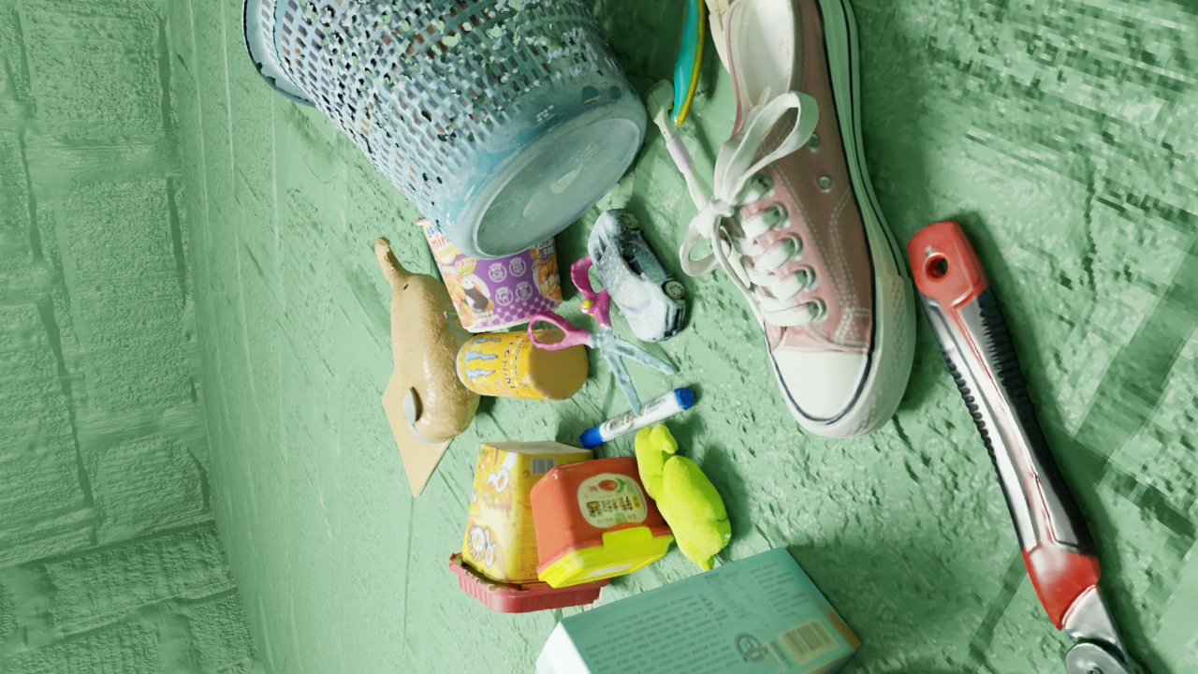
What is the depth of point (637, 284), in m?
0.583
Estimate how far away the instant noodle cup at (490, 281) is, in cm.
69.3
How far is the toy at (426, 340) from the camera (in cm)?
88.4
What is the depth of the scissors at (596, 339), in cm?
63.0
